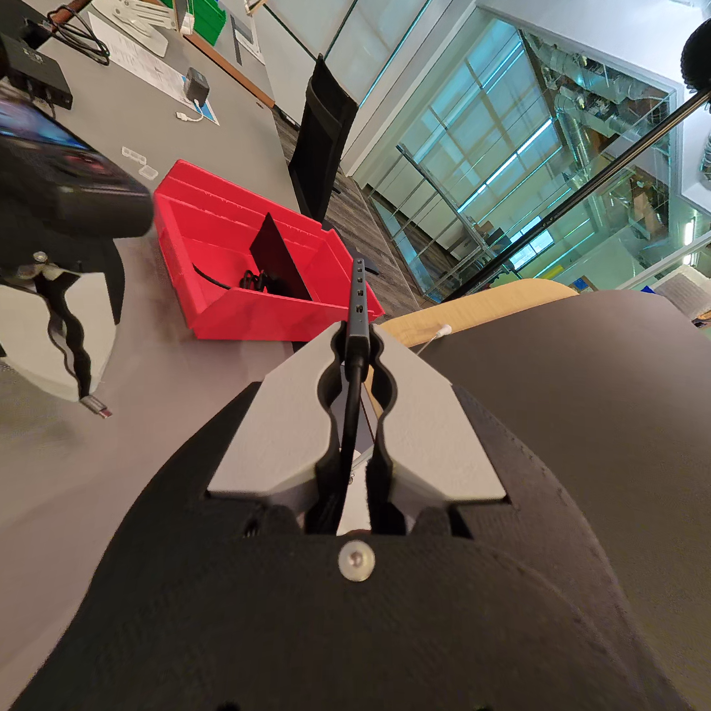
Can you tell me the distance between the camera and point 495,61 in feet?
13.564

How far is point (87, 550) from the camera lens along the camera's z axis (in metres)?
0.204

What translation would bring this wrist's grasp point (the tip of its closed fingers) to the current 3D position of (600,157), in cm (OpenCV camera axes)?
(301.7, -241.8, 352.1)

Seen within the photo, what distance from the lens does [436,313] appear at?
0.292 meters

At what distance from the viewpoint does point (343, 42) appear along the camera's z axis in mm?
3795

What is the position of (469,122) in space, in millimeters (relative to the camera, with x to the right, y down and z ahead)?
(1777, -3644, 4670)

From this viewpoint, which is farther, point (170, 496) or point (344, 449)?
point (344, 449)

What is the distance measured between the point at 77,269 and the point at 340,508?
22.9cm

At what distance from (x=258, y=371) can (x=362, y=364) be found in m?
0.308

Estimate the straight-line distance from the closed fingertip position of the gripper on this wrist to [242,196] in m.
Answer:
0.395

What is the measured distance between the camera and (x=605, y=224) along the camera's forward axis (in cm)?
465.5

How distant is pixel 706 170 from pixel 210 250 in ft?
12.755

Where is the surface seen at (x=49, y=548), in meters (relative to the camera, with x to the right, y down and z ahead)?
(-0.198, 0.125, 0.193)

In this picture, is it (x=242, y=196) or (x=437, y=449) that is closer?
(x=437, y=449)

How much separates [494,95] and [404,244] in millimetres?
2611

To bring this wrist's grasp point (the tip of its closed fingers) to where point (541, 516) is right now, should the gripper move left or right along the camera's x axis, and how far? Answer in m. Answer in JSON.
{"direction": "right", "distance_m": 0.037}

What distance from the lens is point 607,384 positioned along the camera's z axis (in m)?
0.255

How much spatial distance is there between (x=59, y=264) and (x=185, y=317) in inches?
5.72

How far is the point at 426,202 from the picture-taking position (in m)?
4.772

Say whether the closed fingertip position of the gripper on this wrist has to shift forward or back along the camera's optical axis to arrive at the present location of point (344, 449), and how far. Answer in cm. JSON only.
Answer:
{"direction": "back", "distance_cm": 5.1}

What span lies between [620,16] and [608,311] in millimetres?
3930

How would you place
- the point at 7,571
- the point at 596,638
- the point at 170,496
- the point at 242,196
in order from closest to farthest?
1. the point at 596,638
2. the point at 170,496
3. the point at 7,571
4. the point at 242,196

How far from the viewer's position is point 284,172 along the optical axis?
105.4 centimetres

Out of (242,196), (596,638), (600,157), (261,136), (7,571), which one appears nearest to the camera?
(596,638)

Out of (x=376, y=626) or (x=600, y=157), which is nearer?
(x=376, y=626)

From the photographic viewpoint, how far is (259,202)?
45.7 centimetres

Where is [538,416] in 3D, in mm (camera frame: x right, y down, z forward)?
(146, 48, 237)
